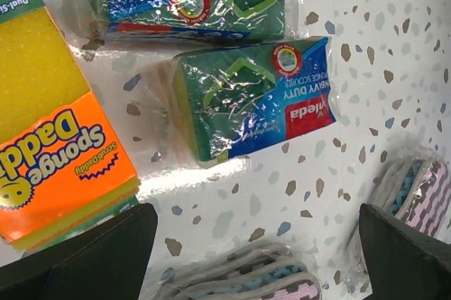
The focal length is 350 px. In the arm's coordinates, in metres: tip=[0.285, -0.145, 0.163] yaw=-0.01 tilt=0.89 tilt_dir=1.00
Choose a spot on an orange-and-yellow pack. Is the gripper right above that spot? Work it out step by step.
Orange-and-yellow pack: pixel (44, 140)
Where the gripper would land: (155, 162)
Error right in the image ≈ -0.072 m
Error up in the image ≈ 0.026 m
Image right, in the arm's axes = (cos(yaw), sin(yaw)) = (cos(-0.01), sin(-0.01)) = (1.000, -0.010)
Image up, in the arm's axes = (-sin(yaw), cos(yaw)) = (0.010, 1.000)
Move = error right · image right + error up · image up = -0.072 · (1.000, -0.010) + 0.026 · (0.010, 1.000) = (-0.072, 0.027) m
Goal = tip + move = (0.285, -0.145) + (-0.072, 0.027) = (0.213, -0.118) m
Length of the move = √((-0.072)² + 0.027²) = 0.077 m
Lined up (within 0.02 m)? 0.077 ≥ 0.02, so no
